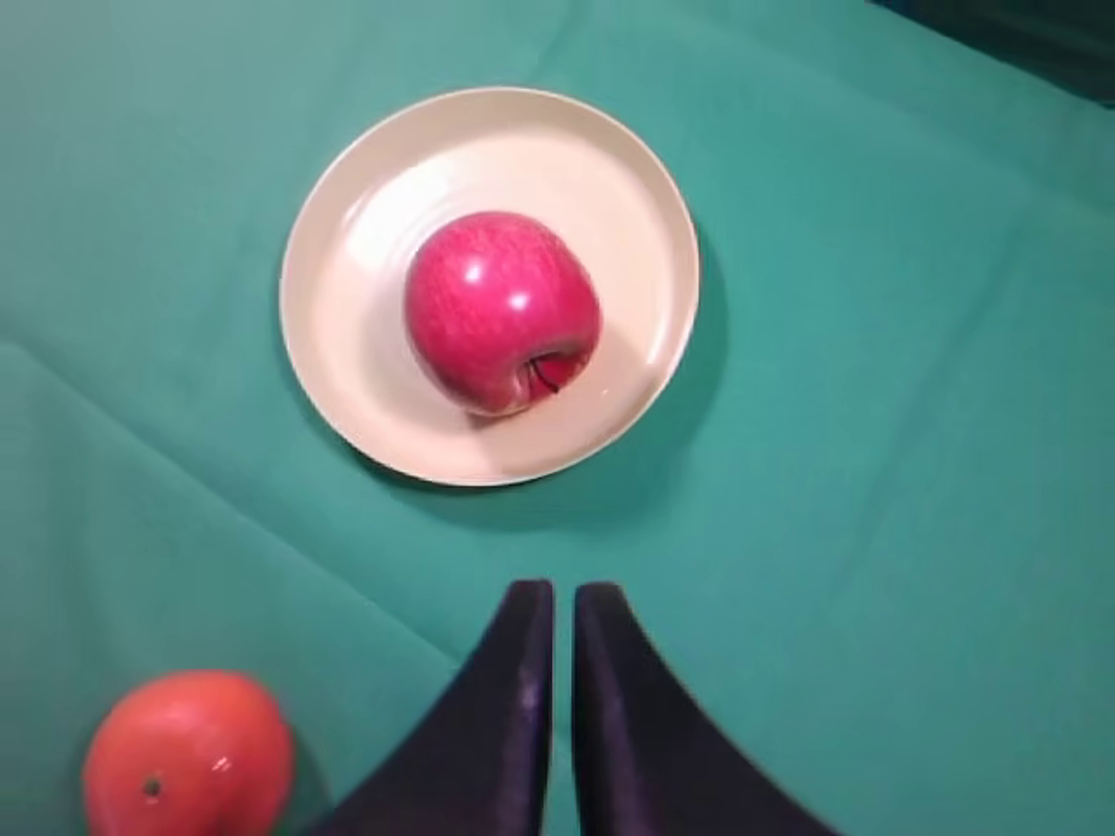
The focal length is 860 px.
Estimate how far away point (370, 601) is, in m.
0.36
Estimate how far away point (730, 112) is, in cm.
39.6
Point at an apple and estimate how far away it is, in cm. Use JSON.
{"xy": [504, 310], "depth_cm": 30.2}
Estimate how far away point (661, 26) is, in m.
0.41
